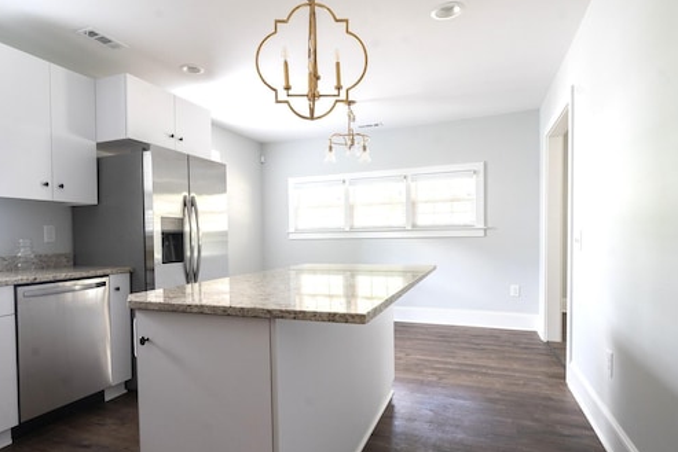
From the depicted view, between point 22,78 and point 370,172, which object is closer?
point 22,78

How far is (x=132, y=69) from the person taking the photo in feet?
10.4

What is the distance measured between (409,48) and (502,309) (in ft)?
10.4

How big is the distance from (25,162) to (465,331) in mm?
4310

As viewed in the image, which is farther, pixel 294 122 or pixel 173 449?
pixel 294 122

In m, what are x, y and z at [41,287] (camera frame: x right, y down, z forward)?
(-1.67, 0.35, 2.16)

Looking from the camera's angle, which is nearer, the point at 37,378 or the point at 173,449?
the point at 173,449

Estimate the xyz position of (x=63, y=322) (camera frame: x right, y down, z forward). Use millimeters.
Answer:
(-1628, 570, 2280)

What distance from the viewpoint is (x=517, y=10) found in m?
2.62

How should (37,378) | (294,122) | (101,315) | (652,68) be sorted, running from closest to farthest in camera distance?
(652,68)
(37,378)
(101,315)
(294,122)

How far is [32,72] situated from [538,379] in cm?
402

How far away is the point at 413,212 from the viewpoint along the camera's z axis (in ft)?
17.1

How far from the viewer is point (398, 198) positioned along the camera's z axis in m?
5.29

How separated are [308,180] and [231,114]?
5.04ft

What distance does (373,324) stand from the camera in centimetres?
230

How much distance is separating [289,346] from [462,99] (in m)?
3.66

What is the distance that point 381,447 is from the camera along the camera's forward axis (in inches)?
82.3

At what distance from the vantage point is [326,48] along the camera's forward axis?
3.01 m

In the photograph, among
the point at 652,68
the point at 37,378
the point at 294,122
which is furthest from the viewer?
the point at 294,122

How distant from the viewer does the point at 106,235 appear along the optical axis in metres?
2.87

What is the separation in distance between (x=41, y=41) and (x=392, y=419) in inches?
132

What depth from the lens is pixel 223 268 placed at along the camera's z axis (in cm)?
355

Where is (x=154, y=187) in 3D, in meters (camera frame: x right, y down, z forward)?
(-1.30, -0.27, 2.80)
